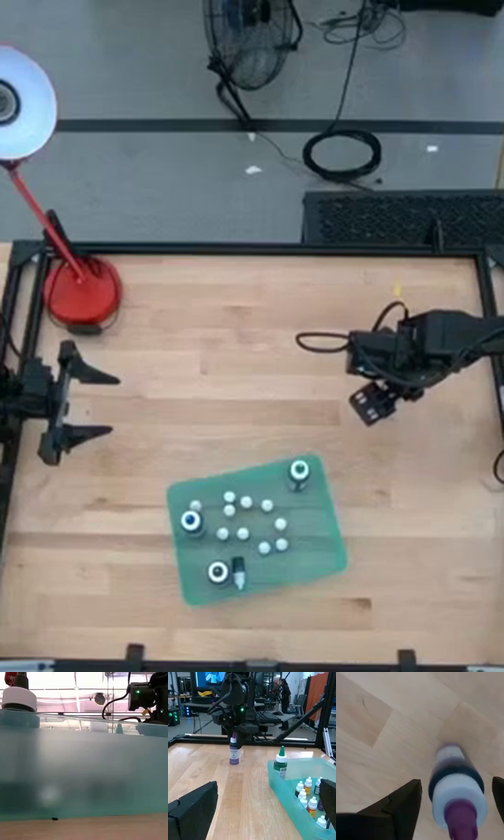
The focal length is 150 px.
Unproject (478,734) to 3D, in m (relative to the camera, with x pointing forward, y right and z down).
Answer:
(0.159, 0.065, -0.024)

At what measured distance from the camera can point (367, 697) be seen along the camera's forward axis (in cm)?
16.3

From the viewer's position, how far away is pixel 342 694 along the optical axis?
165 mm

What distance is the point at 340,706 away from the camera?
0.168 meters

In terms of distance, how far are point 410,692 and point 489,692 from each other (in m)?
0.082

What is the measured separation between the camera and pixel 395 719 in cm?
16.6

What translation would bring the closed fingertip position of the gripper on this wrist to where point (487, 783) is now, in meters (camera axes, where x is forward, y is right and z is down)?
(0.065, 0.054, 0.015)

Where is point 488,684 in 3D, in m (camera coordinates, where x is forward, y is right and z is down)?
(0.145, 0.070, -0.073)

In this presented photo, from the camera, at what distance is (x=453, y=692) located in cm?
15.2

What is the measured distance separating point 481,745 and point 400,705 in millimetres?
97

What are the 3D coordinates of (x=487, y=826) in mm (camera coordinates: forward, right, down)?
(187, 88, 92)

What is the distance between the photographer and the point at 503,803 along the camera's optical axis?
83 mm

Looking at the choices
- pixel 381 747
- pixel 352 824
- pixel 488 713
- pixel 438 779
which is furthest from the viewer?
pixel 381 747

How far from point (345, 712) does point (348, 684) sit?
28 millimetres

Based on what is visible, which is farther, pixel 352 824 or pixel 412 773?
pixel 412 773

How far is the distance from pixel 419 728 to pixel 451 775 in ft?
0.272

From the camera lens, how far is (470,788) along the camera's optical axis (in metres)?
0.083

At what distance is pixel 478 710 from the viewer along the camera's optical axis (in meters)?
0.153

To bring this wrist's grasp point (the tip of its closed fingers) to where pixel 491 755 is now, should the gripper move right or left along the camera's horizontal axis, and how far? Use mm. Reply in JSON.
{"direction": "right", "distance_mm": 54}

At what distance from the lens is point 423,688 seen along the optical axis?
154 millimetres

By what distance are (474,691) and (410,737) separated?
0.273ft

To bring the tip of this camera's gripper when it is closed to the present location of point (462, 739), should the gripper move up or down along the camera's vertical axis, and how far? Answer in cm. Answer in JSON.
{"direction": "up", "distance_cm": 3.7}

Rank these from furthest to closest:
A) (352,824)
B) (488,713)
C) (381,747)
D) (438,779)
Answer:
1. (381,747)
2. (488,713)
3. (438,779)
4. (352,824)

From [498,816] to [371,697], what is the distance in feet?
0.670

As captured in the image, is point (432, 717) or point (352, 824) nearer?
point (352, 824)

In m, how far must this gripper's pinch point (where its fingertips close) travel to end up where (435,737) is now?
0.072

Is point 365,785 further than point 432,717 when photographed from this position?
Yes
